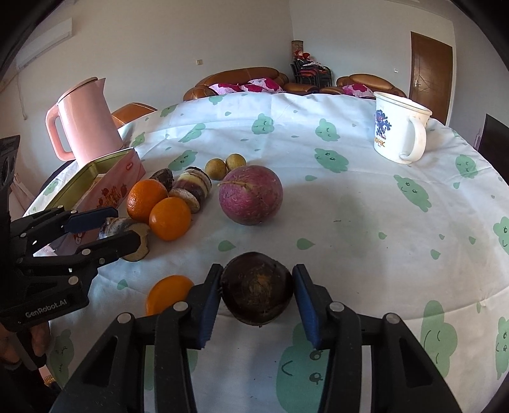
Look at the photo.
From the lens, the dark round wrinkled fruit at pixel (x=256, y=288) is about 4 inches away.
